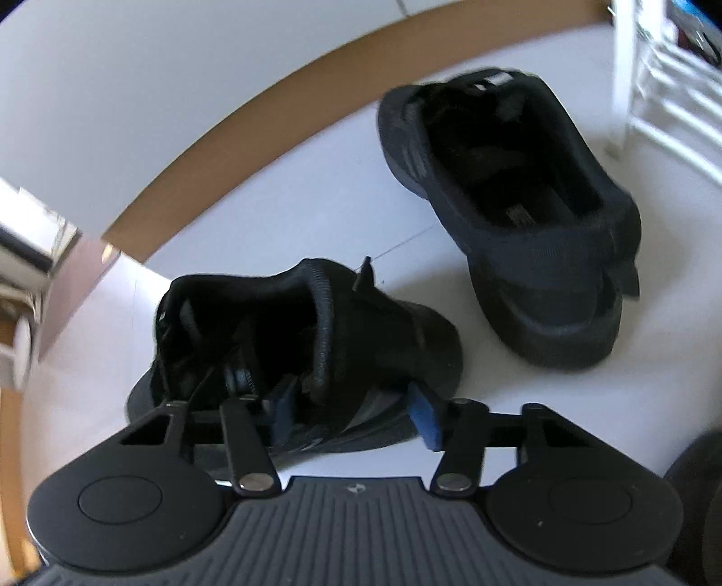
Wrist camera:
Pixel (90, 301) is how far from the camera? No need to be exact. roughly 20 inches
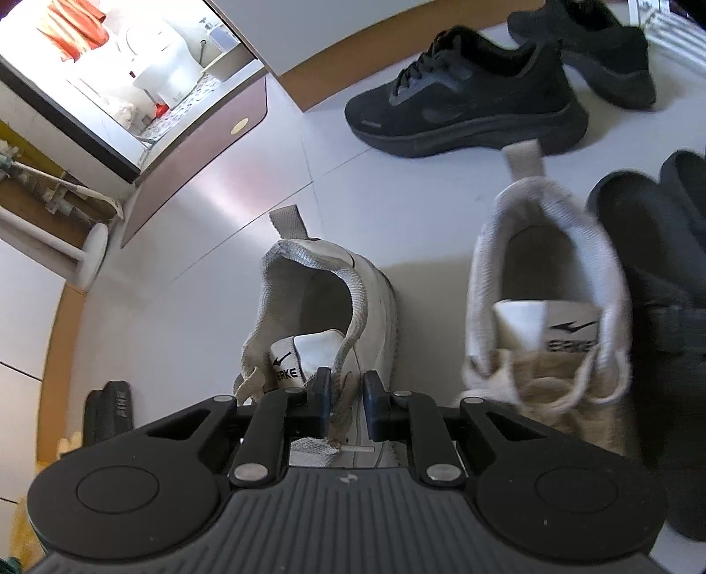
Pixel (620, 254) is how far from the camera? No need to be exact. roughly 7 inches
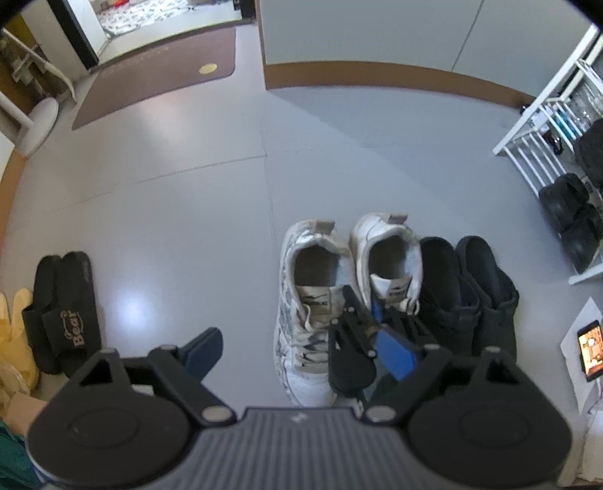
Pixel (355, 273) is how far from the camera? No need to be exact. roughly 14 inches
